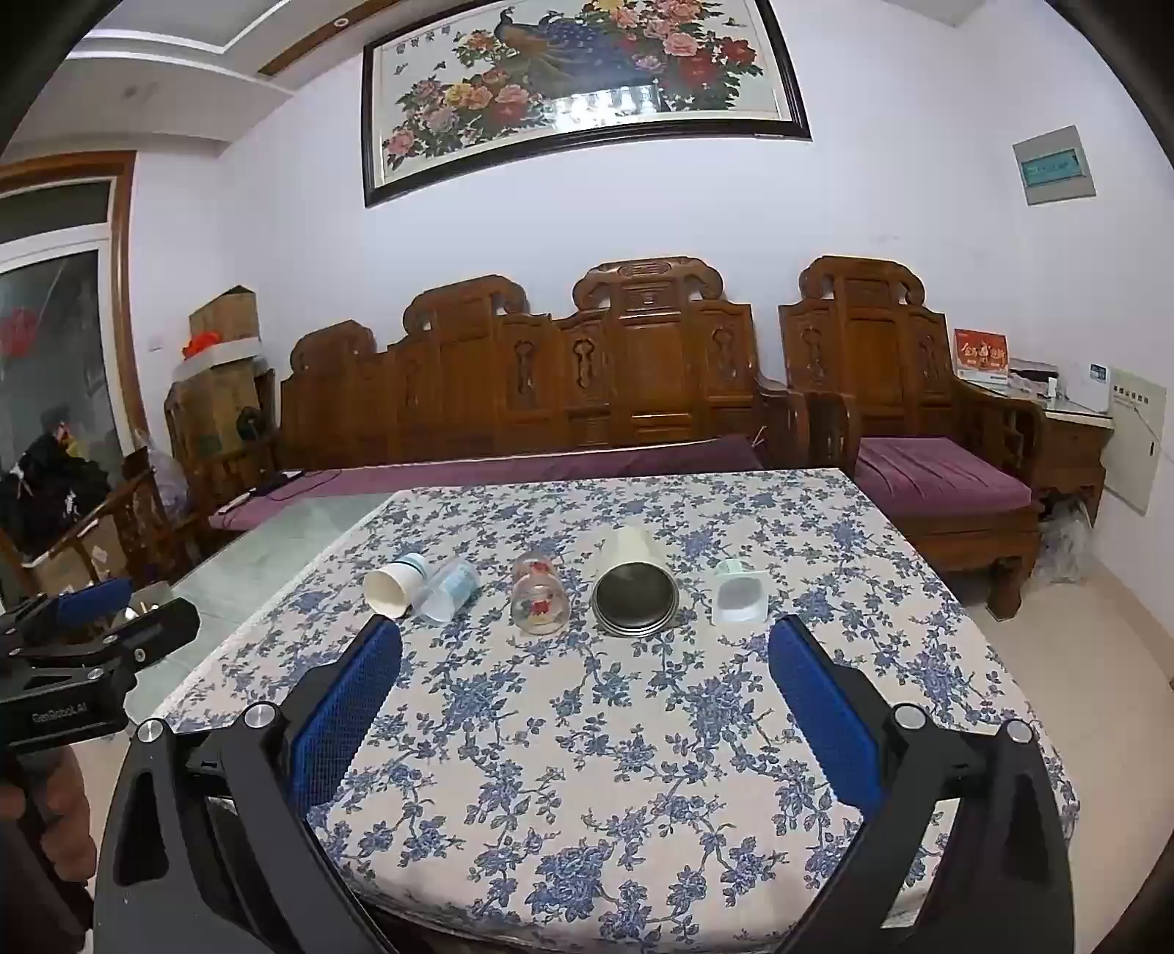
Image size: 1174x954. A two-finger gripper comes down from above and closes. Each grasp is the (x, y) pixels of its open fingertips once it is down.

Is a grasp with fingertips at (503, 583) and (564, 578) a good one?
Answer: Yes

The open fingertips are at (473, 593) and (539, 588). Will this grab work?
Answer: No

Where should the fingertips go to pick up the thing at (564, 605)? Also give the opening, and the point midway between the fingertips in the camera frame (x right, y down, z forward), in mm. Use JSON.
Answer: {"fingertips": [[502, 595], [568, 582]], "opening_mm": 79, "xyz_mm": [-57, 110, 521]}

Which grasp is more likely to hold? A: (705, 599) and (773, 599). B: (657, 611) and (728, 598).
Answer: A

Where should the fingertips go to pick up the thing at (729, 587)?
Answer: [[704, 605], [771, 591]]

